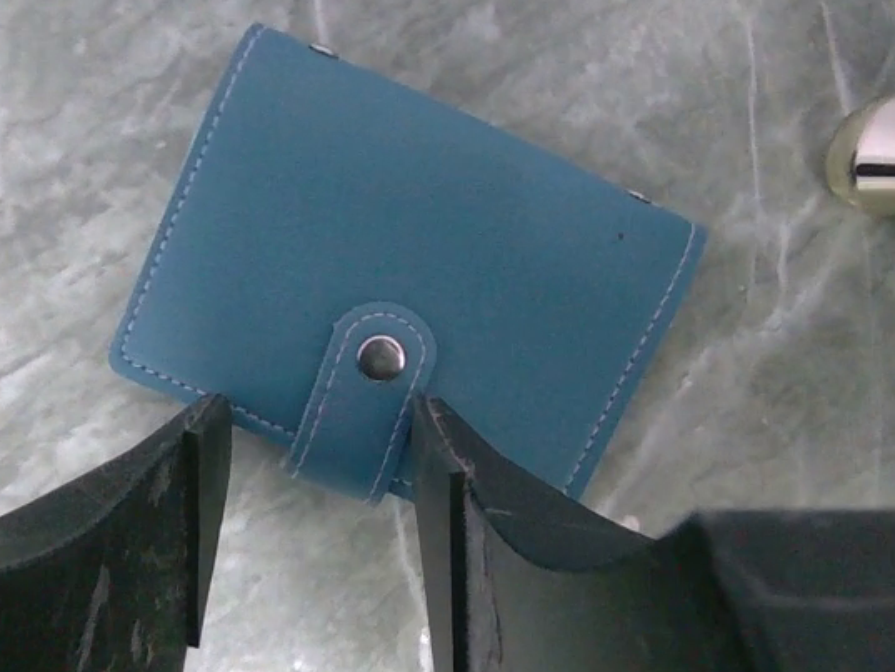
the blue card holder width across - 10.5 cm
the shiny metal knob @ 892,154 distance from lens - 14.6 cm
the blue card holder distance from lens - 15.1 cm
